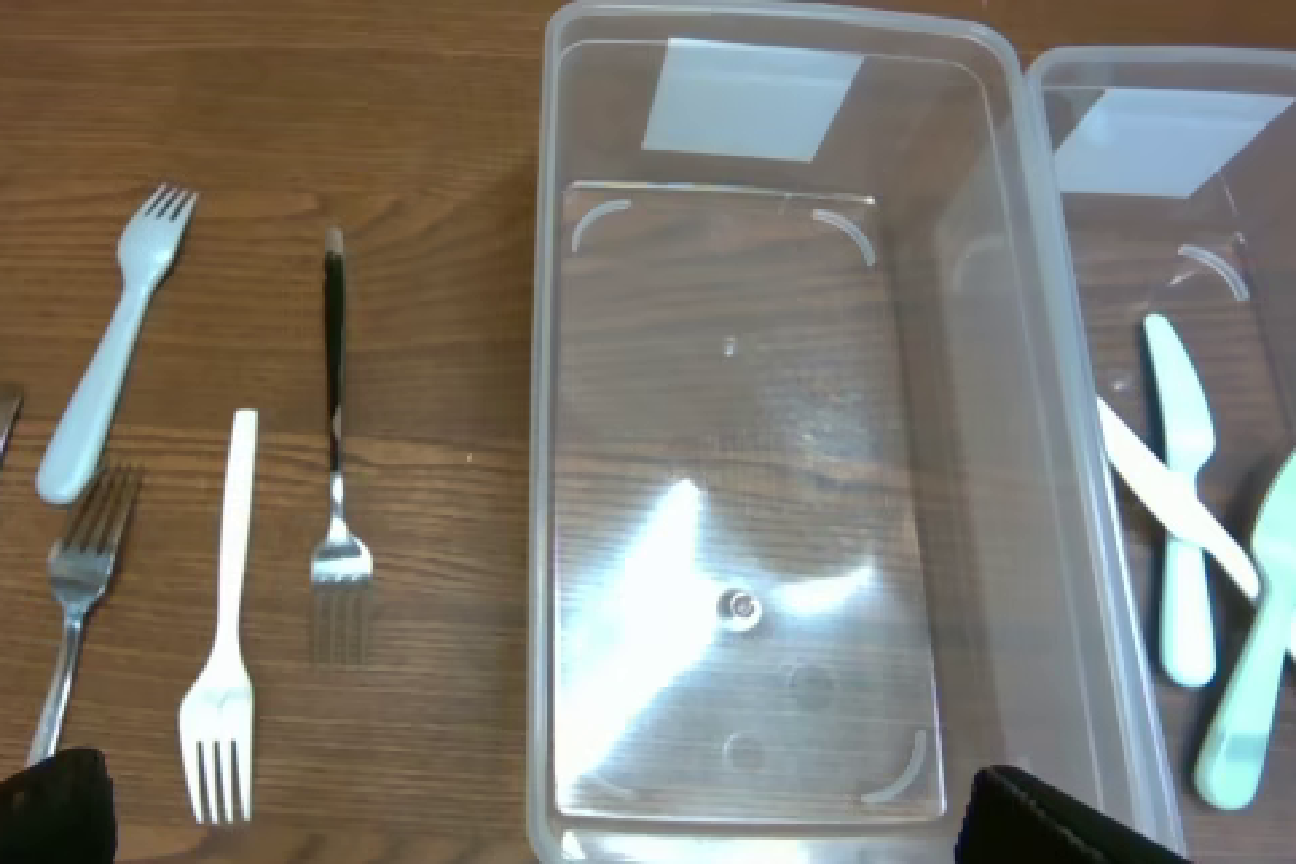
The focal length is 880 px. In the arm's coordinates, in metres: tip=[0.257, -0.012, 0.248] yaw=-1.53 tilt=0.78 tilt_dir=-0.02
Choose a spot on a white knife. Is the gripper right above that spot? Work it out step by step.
White knife: pixel (1187, 615)
Going straight down, the gripper lands at: (496, 778)
Offset right in the picture ≈ 0.287 m
Offset up in the picture ≈ 0.067 m
Picture right, in the arm's axes = (cos(yaw), sin(yaw)) = (cos(-1.53), sin(-1.53)) = (0.041, -0.999)
Picture up, in the arm's axes = (-sin(yaw), cos(yaw)) = (0.999, 0.041)
Move = offset right · picture right + offset up · picture up = 0.287 · (0.041, -0.999) + 0.067 · (0.999, 0.041) = (0.079, -0.284) m
Goal = tip + move = (0.257, -0.012) + (0.079, -0.284) = (0.336, -0.296) m
Length of the move = √(0.079² + (-0.284)²) = 0.295 m
Lined up (within 0.02 m)? 0.295 ≥ 0.02, so no
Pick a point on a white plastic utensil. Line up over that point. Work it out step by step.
White plastic utensil: pixel (1240, 728)
Going straight down, the gripper lands at: (496, 778)
Offset right in the picture ≈ 0.297 m
Offset up in the picture ≈ 0.022 m
Picture right, in the arm's axes = (cos(yaw), sin(yaw)) = (cos(-1.53), sin(-1.53)) = (0.041, -0.999)
Picture up, in the arm's axes = (-sin(yaw), cos(yaw)) = (0.999, 0.041)
Move = offset right · picture right + offset up · picture up = 0.297 · (0.041, -0.999) + 0.022 · (0.999, 0.041) = (0.034, -0.296) m
Goal = tip + move = (0.257, -0.012) + (0.034, -0.296) = (0.291, -0.308) m
Length of the move = √(0.034² + (-0.296)²) = 0.298 m
Lined up before the move (within 0.02 m)? 0.298 ≥ 0.02, so no
